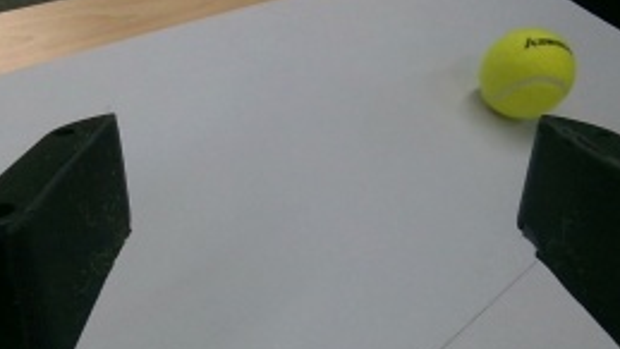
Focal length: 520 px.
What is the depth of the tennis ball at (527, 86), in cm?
36.8
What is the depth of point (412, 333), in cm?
26.2
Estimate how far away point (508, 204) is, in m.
0.338
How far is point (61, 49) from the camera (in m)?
0.397
